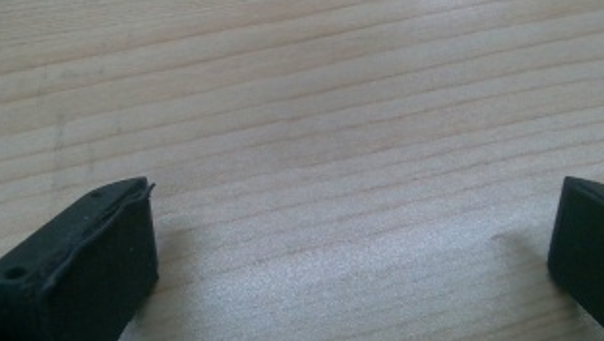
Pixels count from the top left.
How far off is pixel (41,80) from whoever took this picture?
[a] 14 millimetres
[b] 60 millimetres
[c] 29 millimetres
[d] 127 millimetres
[d]
Which object lies further away from the lens, pixel (76,43) or pixel (401,310)?
[a] pixel (76,43)
[b] pixel (401,310)
[a]
What's the distance to pixel (519,103) from the camera position?
[a] 72 millimetres
[b] 120 millimetres
[c] 44 millimetres
[b]
Along the viewing direction, how far away is pixel (382,233)?
[a] 201 millimetres
[b] 28 millimetres
[c] 54 millimetres
[d] 105 millimetres
[d]
From the camera, how far is pixel (260,210)?
[a] 224 millimetres
[b] 108 millimetres
[c] 52 millimetres
[b]
Report the depth value at pixel (264,165).
[a] 113 millimetres
[b] 194 millimetres
[a]
